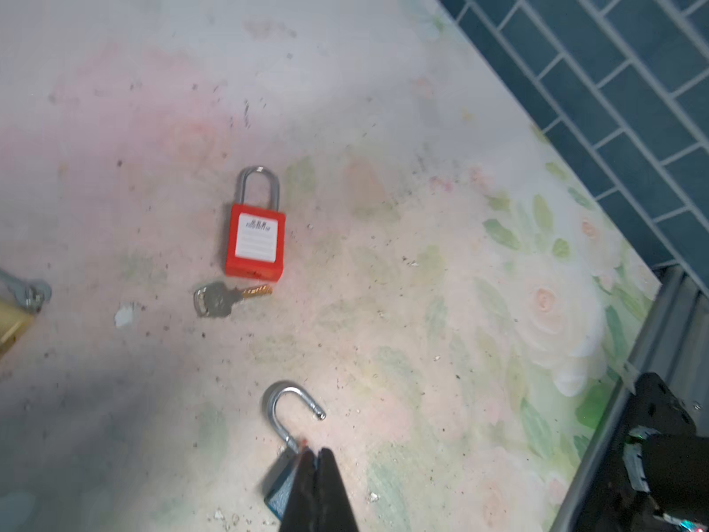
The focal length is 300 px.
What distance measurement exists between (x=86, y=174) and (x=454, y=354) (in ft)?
1.01

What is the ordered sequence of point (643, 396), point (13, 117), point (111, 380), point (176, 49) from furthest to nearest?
point (643, 396), point (176, 49), point (13, 117), point (111, 380)

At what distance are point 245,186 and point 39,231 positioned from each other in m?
0.14

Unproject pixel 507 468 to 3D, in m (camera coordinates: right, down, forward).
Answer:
(0.121, 0.153, 0.248)

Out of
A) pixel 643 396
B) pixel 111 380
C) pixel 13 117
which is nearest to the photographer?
pixel 111 380

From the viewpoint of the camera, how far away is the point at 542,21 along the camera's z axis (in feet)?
1.56

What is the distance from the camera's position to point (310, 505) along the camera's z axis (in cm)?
6.5

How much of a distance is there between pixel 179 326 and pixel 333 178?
0.17 metres

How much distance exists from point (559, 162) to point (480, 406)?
35.9 cm

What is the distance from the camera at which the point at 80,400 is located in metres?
0.14

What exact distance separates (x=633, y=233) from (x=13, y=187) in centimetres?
71.2

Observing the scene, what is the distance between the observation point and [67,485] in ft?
0.42

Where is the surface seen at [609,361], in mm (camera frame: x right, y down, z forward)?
(268, 98, 352)

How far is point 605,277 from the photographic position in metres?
0.41

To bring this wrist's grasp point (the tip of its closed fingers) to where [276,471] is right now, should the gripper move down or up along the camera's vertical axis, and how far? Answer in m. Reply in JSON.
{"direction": "down", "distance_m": 0.062}

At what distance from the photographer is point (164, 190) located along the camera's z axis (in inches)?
8.12

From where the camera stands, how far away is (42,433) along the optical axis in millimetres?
130

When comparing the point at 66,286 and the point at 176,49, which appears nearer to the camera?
the point at 66,286

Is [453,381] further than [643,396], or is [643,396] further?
[643,396]

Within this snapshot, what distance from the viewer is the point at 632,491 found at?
28.3 centimetres

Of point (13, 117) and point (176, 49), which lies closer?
point (13, 117)

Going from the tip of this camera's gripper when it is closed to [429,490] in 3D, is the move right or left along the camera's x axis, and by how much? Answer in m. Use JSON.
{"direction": "right", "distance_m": 0.066}

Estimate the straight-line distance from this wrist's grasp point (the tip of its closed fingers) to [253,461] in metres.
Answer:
0.11

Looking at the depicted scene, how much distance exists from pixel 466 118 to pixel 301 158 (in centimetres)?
24.1

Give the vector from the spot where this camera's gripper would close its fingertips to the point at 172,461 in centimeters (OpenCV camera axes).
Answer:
(-9.1, 4.6, 6.2)

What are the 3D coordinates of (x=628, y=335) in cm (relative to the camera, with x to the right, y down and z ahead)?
(31.0, 7.7, 38.5)

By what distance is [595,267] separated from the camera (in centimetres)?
40.6
